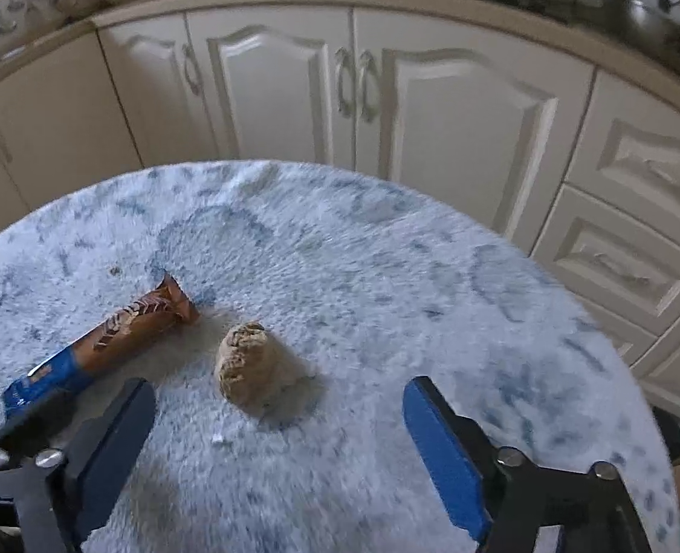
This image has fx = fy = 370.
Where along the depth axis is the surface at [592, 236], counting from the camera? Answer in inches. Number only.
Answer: 23.1
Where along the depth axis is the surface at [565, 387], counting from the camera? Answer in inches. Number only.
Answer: 5.8
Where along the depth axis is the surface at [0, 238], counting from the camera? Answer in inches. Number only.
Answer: 8.4
